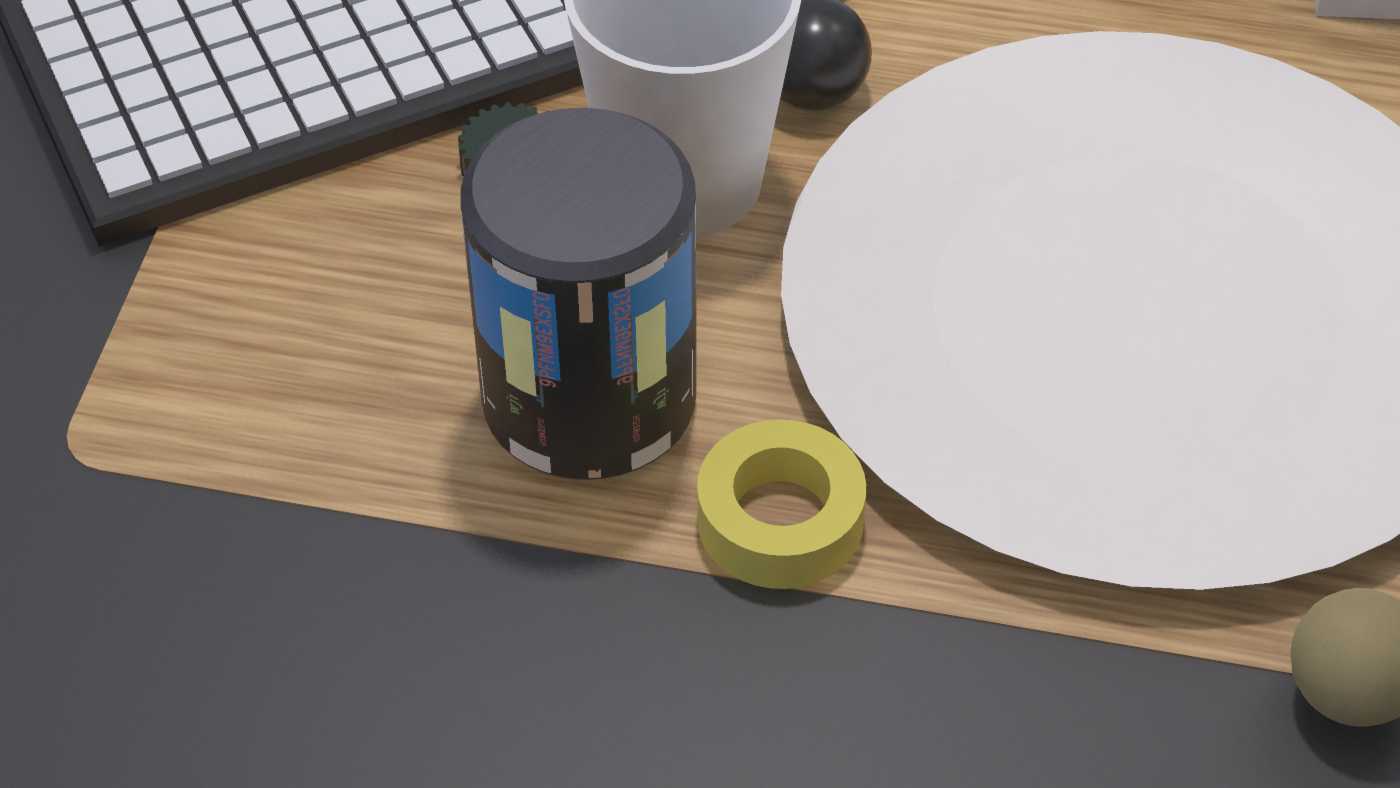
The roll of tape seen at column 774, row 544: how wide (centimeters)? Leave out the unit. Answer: 5.5
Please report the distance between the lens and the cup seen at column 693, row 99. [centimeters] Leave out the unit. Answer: 88.1
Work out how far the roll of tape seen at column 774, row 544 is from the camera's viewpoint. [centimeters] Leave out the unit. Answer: 84.3
